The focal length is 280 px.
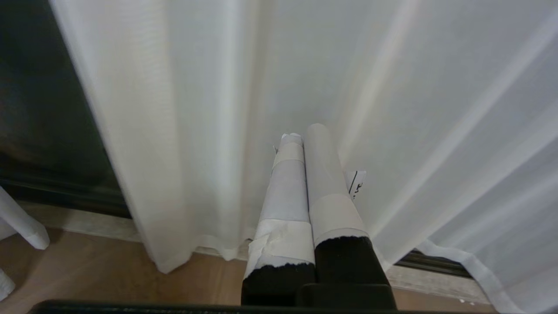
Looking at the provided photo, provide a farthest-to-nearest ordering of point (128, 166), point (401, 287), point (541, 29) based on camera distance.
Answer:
point (401, 287)
point (128, 166)
point (541, 29)

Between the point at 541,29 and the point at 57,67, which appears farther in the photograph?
the point at 57,67

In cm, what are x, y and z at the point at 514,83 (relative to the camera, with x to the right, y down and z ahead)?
(40.2, -13.4, 48.1)

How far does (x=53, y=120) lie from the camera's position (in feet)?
2.518

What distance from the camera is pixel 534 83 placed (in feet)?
1.559

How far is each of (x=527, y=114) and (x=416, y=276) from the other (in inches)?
29.03

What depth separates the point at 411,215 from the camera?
2.591 ft

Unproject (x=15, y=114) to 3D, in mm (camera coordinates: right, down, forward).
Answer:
(-728, -128, 768)

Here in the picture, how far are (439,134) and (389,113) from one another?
0.103 meters

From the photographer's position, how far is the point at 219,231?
876 millimetres

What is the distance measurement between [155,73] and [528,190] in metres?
0.945

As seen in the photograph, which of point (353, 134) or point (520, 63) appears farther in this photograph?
point (353, 134)

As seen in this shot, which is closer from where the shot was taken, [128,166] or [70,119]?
[128,166]

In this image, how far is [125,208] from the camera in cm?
98.9

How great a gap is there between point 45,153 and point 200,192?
0.560m

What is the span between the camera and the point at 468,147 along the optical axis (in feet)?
1.954

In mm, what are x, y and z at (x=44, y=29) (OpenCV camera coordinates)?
(-495, -277, 586)

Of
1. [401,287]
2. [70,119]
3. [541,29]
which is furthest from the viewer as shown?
[401,287]

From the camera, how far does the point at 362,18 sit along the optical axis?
0.431m

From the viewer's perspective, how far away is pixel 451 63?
476mm

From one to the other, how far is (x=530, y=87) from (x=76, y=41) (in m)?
0.720

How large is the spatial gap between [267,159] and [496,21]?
490mm

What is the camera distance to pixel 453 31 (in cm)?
44.4
